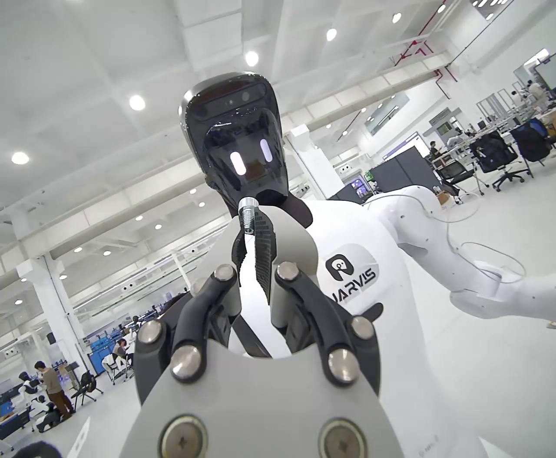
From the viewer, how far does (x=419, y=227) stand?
36.9 cm

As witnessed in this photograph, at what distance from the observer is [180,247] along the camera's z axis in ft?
20.746

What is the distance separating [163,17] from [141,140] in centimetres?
218.2

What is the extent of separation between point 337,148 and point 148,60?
5397 millimetres

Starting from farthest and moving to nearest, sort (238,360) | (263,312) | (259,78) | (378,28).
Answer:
(378,28)
(259,78)
(263,312)
(238,360)

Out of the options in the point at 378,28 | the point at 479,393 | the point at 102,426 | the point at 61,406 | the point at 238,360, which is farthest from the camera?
the point at 378,28

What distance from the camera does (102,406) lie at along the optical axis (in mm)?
3621

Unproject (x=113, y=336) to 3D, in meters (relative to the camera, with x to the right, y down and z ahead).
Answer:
(-3.987, 3.000, 5.229)

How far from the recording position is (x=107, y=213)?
15.024ft

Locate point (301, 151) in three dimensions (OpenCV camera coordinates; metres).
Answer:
(0.850, -1.805, 5.421)

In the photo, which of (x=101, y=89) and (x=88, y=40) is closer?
(x=88, y=40)

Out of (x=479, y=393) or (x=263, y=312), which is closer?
(x=263, y=312)

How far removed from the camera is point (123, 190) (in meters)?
4.711

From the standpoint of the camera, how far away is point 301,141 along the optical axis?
214.20 inches

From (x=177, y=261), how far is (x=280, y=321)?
681.2 centimetres

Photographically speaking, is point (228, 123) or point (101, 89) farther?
point (101, 89)

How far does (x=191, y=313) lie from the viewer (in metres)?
0.071

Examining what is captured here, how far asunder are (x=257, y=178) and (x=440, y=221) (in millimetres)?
349

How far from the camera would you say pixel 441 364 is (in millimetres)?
1233

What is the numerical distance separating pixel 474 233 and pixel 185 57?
15.768ft

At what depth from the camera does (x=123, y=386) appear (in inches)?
166.68

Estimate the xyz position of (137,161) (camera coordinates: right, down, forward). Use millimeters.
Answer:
(-2835, -1292, 4485)

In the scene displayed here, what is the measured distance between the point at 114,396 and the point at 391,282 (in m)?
5.834
